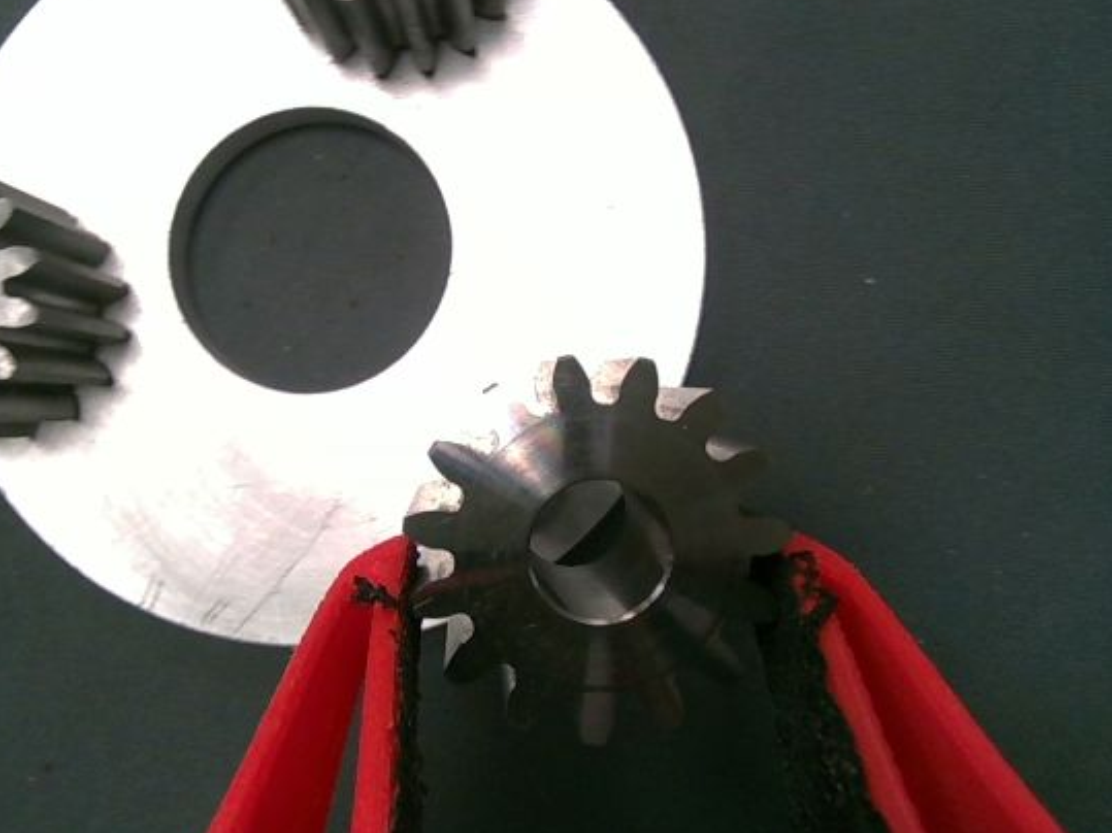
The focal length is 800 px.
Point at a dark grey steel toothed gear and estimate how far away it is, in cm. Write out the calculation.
Pixel: (657, 547)
Opposite edges: (448, 660), (745, 447)
Size in pixels = sqrt((745 - 448)**2 + (660 - 447)**2) = 365 px
Physical size ~ 3.9 cm
Depth = focal length * physical size / size in pixels = 800 * 3.9 / 365 = 8.5 cm
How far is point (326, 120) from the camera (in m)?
0.15
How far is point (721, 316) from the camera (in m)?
0.15
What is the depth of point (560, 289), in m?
0.14
